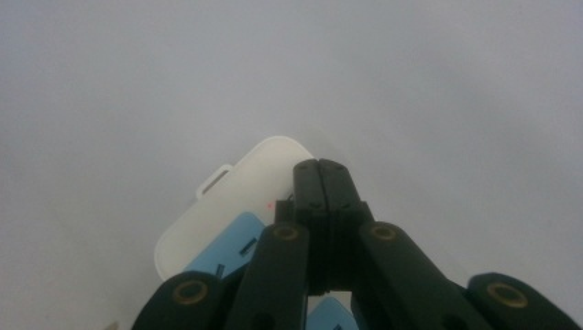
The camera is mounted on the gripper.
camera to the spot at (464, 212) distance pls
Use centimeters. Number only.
14.5
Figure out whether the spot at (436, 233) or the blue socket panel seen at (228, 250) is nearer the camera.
blue socket panel seen at (228, 250)
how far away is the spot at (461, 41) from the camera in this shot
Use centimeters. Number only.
15.8
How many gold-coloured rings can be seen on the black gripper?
Four rings
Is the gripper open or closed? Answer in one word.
Closed
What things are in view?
A black gripper and a white, rounded object with blue slotted parts are in view on a pale surface.
